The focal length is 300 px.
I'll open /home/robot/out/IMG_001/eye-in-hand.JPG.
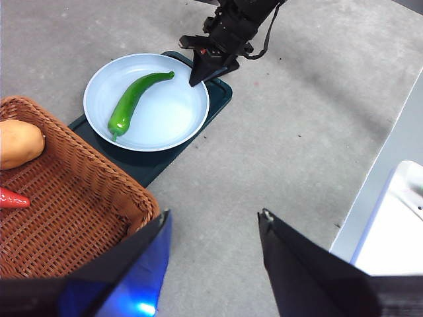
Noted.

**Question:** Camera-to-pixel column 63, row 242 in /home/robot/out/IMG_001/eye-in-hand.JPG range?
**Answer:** ~38.7 centimeters

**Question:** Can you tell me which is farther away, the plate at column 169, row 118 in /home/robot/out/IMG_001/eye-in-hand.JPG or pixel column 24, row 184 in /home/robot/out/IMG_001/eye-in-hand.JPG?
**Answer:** the plate at column 169, row 118 in /home/robot/out/IMG_001/eye-in-hand.JPG

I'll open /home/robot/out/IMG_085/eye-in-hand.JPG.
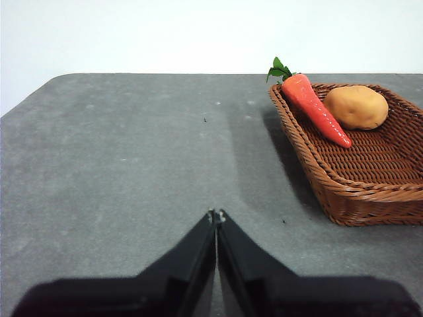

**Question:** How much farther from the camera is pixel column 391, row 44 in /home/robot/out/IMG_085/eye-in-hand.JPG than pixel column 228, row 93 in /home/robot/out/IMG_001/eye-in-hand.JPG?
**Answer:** 18.4 centimeters

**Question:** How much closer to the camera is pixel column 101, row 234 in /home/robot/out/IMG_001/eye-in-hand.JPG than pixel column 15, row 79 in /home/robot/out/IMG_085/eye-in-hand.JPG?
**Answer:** 31.0 centimeters

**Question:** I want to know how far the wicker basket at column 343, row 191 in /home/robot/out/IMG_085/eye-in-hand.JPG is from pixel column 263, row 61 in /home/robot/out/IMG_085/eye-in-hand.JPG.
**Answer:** ~54.9 centimeters

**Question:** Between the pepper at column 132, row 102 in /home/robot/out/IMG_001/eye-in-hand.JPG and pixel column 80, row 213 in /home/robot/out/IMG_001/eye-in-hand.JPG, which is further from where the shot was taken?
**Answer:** the pepper at column 132, row 102 in /home/robot/out/IMG_001/eye-in-hand.JPG

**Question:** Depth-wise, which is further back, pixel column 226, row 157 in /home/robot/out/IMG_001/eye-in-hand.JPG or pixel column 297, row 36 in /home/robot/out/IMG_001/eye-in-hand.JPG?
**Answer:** pixel column 297, row 36 in /home/robot/out/IMG_001/eye-in-hand.JPG

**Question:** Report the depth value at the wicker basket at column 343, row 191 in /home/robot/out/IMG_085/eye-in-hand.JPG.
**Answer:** ~25.0 centimeters

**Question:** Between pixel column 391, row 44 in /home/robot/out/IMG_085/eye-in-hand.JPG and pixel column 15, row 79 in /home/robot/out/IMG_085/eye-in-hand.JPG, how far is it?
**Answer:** ~90.1 centimeters

